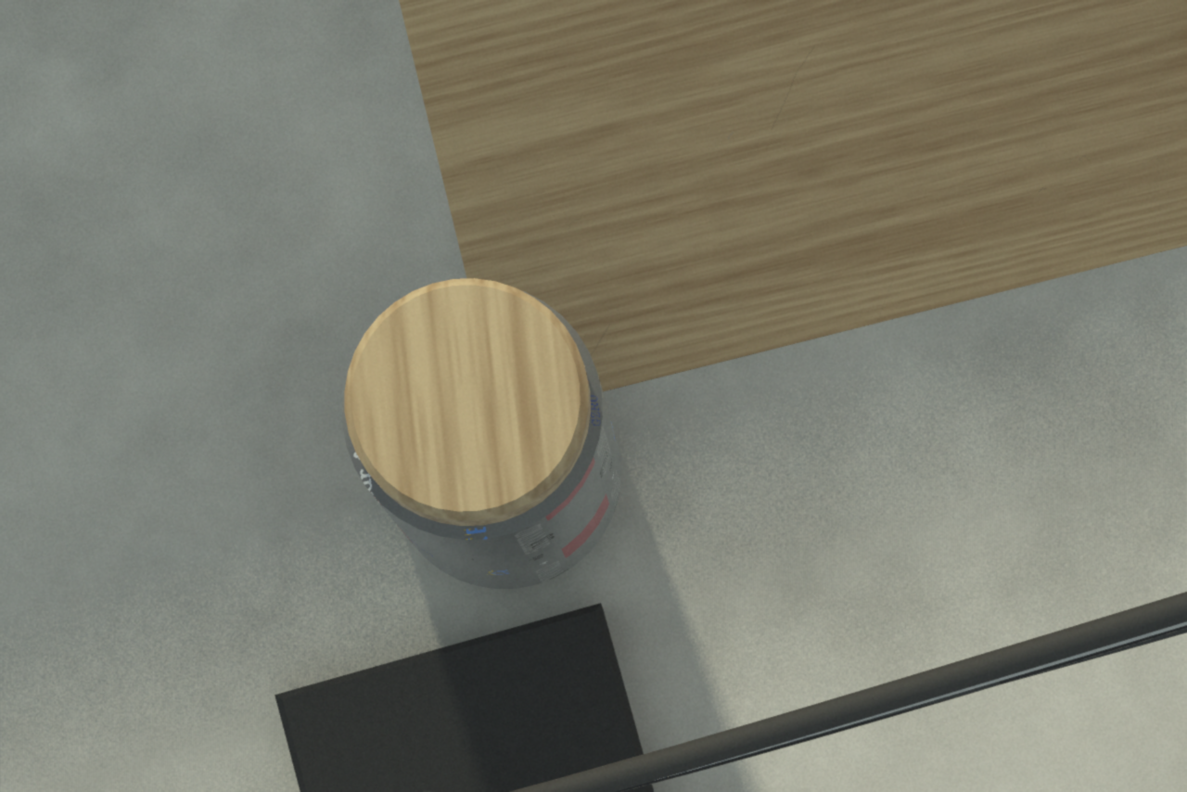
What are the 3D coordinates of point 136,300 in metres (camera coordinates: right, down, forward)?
(-0.130, -0.027, 1.071)

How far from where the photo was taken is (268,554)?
1.057 metres

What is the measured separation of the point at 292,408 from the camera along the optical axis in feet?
3.489

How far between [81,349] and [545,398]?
20.6cm

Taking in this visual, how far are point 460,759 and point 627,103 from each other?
0.194 m

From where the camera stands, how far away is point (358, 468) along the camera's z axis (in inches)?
36.74

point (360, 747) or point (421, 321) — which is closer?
point (421, 321)

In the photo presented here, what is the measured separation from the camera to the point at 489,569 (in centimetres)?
99.8

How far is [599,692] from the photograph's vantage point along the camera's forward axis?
1032 millimetres

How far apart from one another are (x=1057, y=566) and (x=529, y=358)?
0.203 meters

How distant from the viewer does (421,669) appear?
103.5cm

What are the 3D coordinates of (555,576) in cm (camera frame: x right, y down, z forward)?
(-1.0, 5.0, 104.4)

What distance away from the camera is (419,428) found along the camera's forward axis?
91.5 centimetres

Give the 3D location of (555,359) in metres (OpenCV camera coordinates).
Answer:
(-0.009, -0.009, 0.916)

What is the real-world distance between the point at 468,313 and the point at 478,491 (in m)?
0.044

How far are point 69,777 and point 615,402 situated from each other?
0.186 metres

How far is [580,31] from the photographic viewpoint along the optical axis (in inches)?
42.37

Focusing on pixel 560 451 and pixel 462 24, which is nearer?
pixel 560 451

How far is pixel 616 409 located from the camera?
3.475 ft

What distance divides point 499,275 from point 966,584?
15.8 cm
